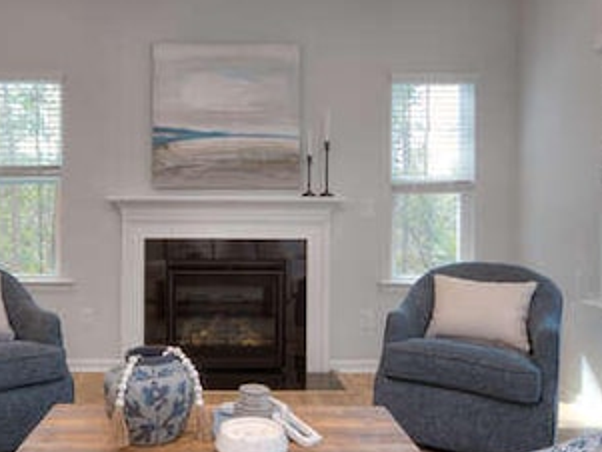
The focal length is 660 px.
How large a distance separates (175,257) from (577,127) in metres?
2.79

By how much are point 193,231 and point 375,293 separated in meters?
1.45

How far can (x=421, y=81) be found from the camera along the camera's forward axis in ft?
17.0

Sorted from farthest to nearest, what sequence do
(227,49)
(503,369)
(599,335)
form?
(227,49) → (599,335) → (503,369)

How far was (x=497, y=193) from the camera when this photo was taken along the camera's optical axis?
5.20 m

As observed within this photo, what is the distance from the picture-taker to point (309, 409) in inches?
95.0

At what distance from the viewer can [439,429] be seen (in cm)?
314

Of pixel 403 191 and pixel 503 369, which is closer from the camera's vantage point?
pixel 503 369

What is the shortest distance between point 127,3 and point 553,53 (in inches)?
118

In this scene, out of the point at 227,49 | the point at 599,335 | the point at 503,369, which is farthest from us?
the point at 227,49

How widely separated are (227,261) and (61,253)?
1261 mm

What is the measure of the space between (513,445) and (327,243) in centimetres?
219

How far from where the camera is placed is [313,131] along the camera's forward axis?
16.6ft

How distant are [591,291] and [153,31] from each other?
11.4 ft

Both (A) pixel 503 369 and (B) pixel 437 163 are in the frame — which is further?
(B) pixel 437 163

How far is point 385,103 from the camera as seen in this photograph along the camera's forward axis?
514 centimetres

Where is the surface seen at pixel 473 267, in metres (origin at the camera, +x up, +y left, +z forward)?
(-0.24, -0.94, 3.78)

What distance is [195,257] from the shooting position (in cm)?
473

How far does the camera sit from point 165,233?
474cm

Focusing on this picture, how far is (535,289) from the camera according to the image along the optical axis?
11.5ft

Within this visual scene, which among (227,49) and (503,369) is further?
(227,49)

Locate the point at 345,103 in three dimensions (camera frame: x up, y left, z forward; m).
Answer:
(0.90, -0.31, 5.10)

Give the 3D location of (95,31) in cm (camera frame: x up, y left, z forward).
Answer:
(143, 153, 489)
